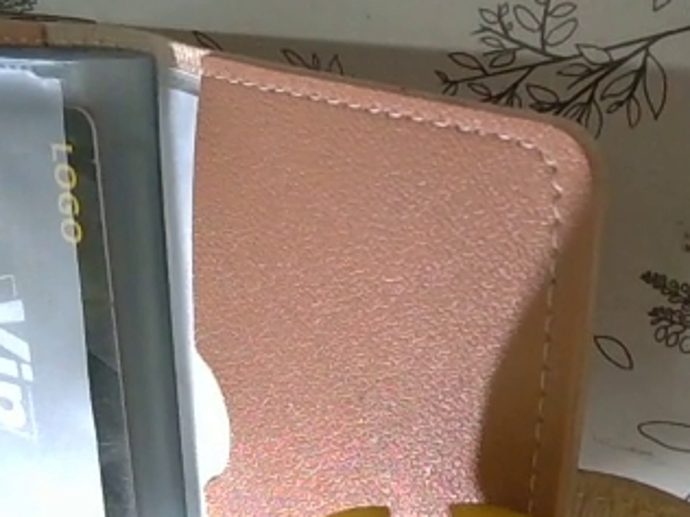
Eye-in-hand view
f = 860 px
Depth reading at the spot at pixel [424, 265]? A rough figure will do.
4 inches
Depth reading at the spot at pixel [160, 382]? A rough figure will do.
6 inches
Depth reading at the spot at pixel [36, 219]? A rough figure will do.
5 inches
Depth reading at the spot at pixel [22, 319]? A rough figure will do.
6 inches
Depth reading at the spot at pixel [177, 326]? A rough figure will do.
5 inches
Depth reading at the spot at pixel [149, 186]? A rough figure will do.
5 inches
